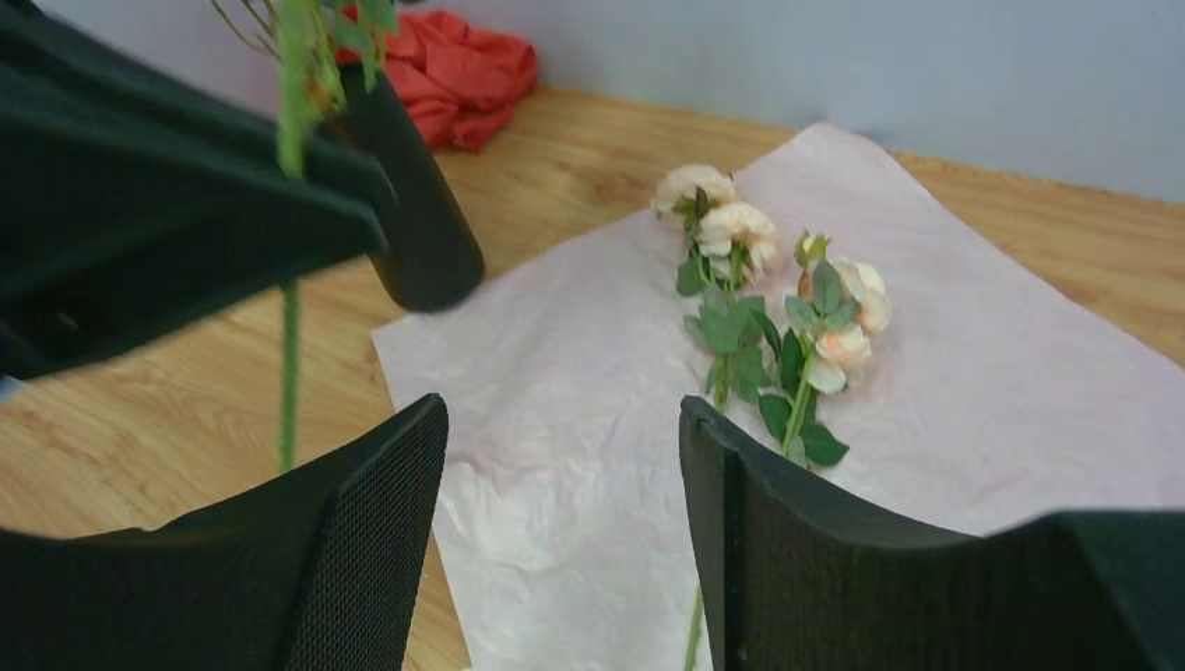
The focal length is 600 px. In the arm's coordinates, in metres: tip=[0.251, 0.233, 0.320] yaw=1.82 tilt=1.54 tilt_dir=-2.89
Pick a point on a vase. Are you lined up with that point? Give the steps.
Vase: at (429, 266)
Spot straight below the gripper: (641, 652)
Gap right in the image ≈ -0.165 m
Gap up in the image ≈ 0.295 m
Image right, in the arm's axes = (cos(yaw), sin(yaw)) = (cos(1.82), sin(1.82)) = (-0.247, 0.969)
Image up, in the arm's axes = (-sin(yaw), cos(yaw)) = (-0.969, -0.247)
Move = gap right × image right + gap up × image up = -0.165 × (-0.247, 0.969) + 0.295 × (-0.969, -0.247) = (-0.245, -0.233) m
Goal = tip + move = (0.251, 0.233) + (-0.245, -0.233) = (0.006, 0.000) m
Length of the move = √((-0.245)² + (-0.233)²) = 0.338 m
Lined up (within 0.02 m)? 0.338 ≥ 0.02, so no
